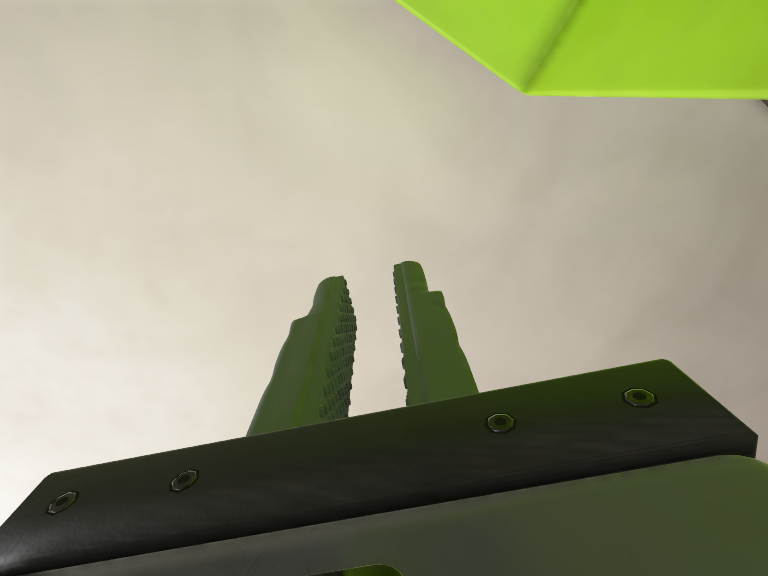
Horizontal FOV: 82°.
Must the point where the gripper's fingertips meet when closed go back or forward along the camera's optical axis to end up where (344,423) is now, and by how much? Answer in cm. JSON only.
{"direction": "back", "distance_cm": 11.1}

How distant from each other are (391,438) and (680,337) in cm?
127.0

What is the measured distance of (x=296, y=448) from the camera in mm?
71

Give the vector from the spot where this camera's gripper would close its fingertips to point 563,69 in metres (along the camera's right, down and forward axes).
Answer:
(0.262, -0.318, 0.446)

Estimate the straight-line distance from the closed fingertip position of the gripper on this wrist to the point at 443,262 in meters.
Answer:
0.715

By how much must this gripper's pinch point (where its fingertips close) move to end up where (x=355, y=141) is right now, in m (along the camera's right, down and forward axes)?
(-0.045, -0.257, 0.576)

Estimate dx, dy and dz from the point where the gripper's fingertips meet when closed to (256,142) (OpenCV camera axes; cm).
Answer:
(-20.9, -24.6, 54.6)

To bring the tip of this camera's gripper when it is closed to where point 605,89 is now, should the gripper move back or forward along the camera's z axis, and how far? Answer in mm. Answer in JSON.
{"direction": "forward", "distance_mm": 343}

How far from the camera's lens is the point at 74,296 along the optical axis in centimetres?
77.7

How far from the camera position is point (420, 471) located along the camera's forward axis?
0.061 m

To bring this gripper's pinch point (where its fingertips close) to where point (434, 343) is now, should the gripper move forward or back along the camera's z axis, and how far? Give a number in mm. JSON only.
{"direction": "back", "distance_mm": 72}

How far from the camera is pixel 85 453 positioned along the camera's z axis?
90.8 centimetres

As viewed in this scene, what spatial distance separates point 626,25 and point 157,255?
0.784m

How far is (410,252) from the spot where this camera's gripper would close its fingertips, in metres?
0.685

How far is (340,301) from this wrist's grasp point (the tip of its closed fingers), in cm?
2.8

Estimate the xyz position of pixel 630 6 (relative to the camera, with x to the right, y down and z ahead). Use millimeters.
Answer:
(309, -353, 551)

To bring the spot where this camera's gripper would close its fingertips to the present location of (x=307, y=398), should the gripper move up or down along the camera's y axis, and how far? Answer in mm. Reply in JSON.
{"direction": "down", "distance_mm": 23}

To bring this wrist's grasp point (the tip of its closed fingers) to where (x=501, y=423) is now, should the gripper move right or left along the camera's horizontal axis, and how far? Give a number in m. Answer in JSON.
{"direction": "right", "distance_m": 0.022}

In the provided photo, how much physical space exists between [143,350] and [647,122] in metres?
1.066

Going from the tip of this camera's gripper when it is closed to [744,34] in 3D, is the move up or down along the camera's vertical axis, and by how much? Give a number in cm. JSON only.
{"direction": "up", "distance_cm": 22.7}
